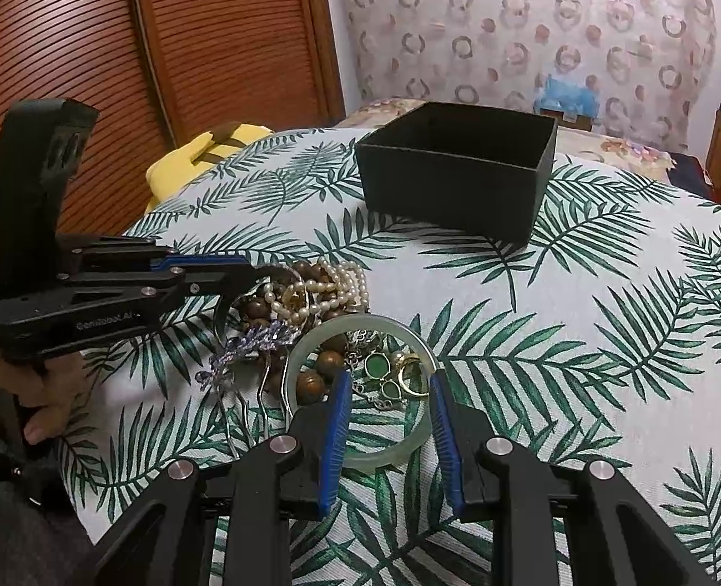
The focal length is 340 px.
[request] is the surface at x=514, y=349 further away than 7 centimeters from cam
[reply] yes
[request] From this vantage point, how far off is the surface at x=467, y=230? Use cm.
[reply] 22.3 centimeters
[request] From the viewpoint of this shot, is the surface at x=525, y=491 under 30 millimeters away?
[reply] no
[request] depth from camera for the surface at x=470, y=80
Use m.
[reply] 1.717 meters
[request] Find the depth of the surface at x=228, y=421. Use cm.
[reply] 15.4 centimeters
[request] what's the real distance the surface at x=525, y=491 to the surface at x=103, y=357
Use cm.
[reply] 27.3 centimeters
